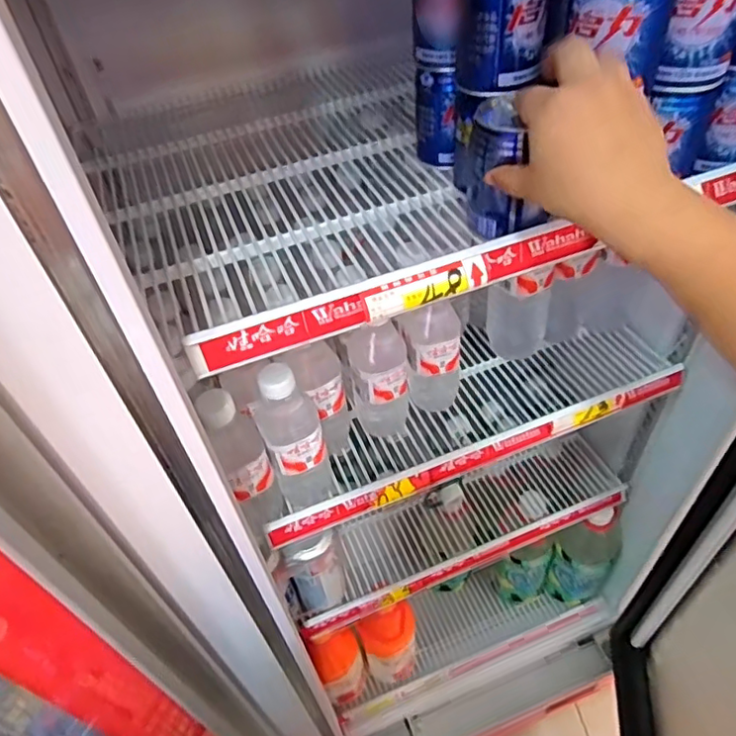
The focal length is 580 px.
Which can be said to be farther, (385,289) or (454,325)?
(454,325)

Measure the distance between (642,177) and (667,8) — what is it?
0.462 ft

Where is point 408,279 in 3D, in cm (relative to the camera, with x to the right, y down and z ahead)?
(2.9, -6.3, 41.5)

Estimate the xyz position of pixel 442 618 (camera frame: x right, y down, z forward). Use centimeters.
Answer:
(13.3, 45.0, 104.1)

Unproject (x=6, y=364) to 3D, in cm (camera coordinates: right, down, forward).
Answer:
(-17.8, -0.2, 28.3)

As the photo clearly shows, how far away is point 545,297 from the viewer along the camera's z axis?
26.28 inches

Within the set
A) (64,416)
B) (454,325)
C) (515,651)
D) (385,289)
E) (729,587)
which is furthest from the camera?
(515,651)

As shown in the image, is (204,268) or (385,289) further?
(204,268)

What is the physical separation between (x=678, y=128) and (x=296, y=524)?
474 millimetres

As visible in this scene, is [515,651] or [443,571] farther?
[515,651]

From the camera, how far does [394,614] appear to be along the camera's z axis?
2.648 ft

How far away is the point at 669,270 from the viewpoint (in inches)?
12.86

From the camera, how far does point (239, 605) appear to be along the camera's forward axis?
1.705ft

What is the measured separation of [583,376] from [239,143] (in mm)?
536

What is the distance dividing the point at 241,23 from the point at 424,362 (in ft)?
1.529

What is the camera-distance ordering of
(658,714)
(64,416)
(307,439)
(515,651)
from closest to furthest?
(64,416), (307,439), (658,714), (515,651)

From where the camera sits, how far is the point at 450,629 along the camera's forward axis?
1041mm

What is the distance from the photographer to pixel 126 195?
68.6 cm

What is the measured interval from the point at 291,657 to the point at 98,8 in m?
0.752

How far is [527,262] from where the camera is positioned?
44.9cm

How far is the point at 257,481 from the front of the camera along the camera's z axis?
527mm

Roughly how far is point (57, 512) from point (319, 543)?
37.5cm

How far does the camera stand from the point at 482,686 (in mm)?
988
